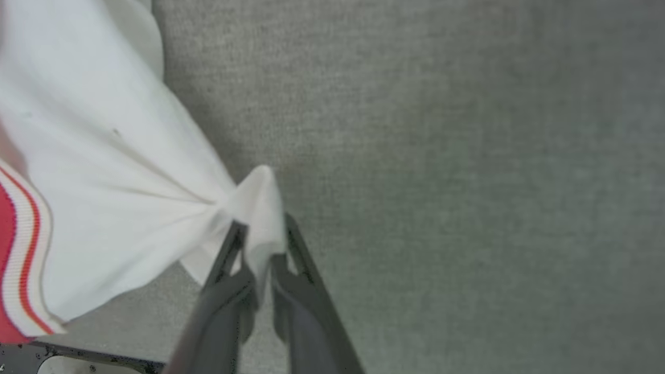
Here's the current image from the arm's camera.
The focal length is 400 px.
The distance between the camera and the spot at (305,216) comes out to 4.6 inches.
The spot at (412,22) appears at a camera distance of 4.0 inches.
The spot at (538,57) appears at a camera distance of 4.0 inches.
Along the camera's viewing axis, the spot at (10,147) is 4.5 inches out.
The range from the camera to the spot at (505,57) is 4.0 inches.
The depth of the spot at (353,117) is 4.3 inches.
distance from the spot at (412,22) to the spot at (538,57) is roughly 1.2 inches
